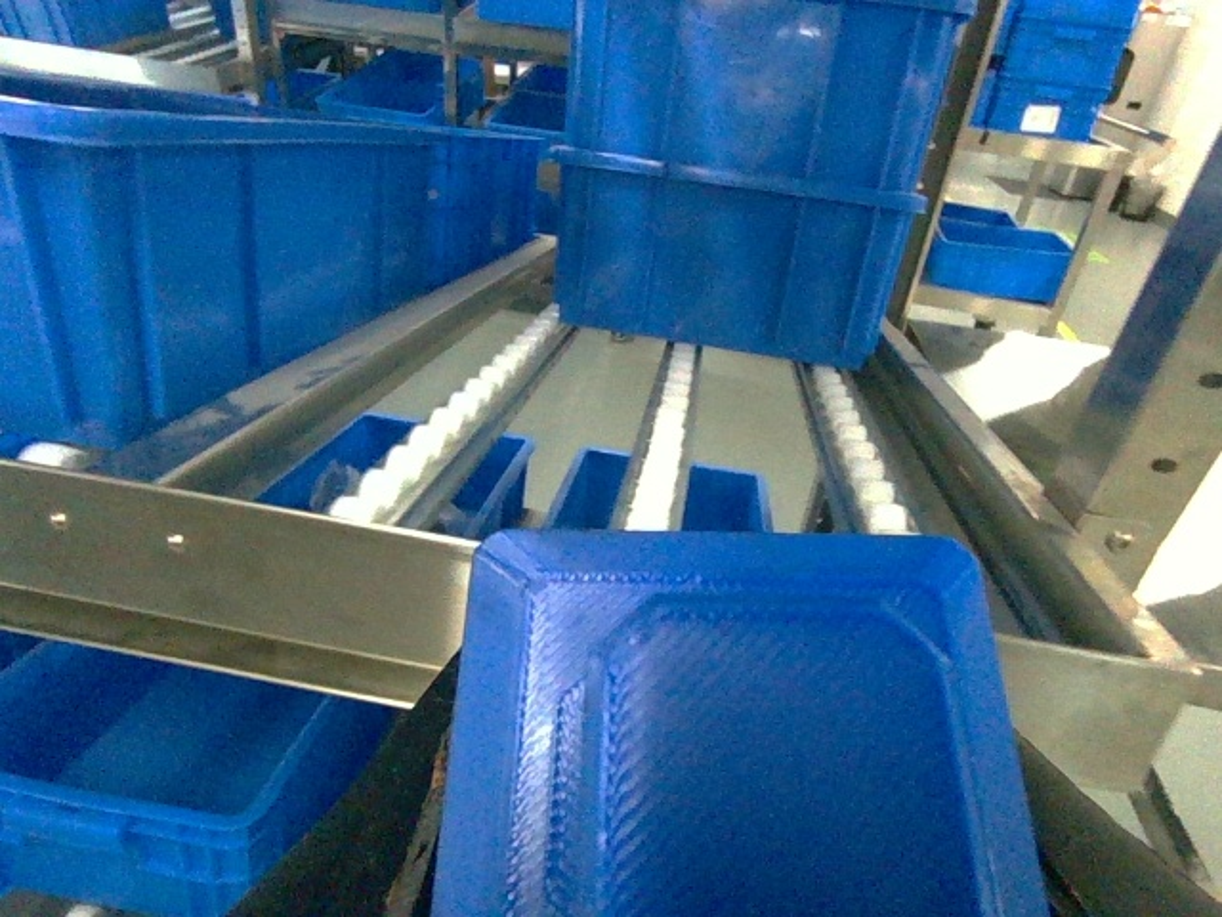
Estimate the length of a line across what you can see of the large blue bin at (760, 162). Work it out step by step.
Actual span ≈ 31.9 cm
Endpoints: (570, 135), (914, 184)
Span in the image = sqrt((914 - 570)^2 + (184 - 135)^2) = 347 px
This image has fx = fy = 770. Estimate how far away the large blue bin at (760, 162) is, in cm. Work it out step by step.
Distance = focal length * actual span / span in the image = 770 * 31.9 / 347 = 70.8 cm
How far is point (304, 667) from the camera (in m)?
0.369
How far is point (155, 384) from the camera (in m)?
0.418
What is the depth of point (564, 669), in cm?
6.2
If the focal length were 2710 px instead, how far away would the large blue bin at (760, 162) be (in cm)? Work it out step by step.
Distance = focal length * actual span / span in the image = 2710 * 31.9 / 347 = 249.1 cm
